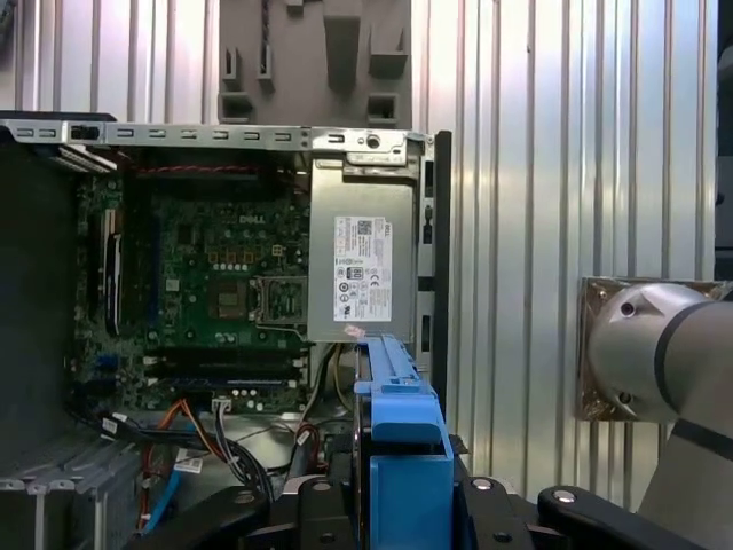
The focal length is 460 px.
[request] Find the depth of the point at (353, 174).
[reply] Approximately 33.3 cm.
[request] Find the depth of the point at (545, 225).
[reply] Approximately 50.6 cm.
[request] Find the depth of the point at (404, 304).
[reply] Approximately 33.8 cm.
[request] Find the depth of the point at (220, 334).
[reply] Approximately 47.2 cm.
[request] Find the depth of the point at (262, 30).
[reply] Approximately 47.2 cm.
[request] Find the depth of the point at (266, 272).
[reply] Approximately 47.5 cm.
